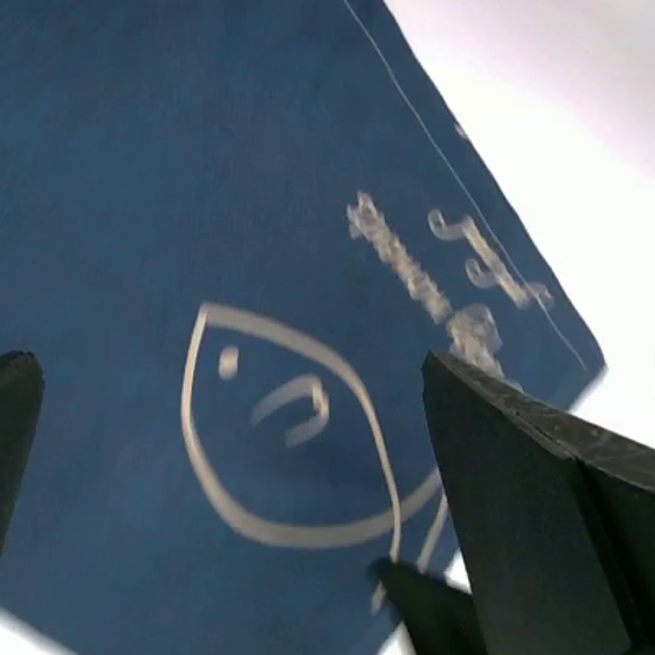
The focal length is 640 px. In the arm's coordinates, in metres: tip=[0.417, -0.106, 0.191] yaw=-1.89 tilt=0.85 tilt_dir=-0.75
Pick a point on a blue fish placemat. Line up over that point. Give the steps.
Blue fish placemat: pixel (131, 138)
Where the gripper would land: (89, 285)
Gap right in the image ≈ 0.023 m
Gap up in the image ≈ 0.069 m
Image right, in the arm's axes = (cos(yaw), sin(yaw)) = (cos(-1.89), sin(-1.89)) = (-0.314, -0.949)
Image up, in the arm's axes = (-sin(yaw), cos(yaw)) = (0.949, -0.314)
Move = gap right × image right + gap up × image up = 0.023 × (-0.314, -0.949) + 0.069 × (0.949, -0.314) = (0.058, -0.043) m
Target = tip + move = (0.417, -0.106) + (0.058, -0.043) = (0.475, -0.149) m
Distance to move = √(0.058² + (-0.043)²) = 0.072 m
Lined up before moving (within 0.02 m)? 0.072 ≥ 0.02, so no
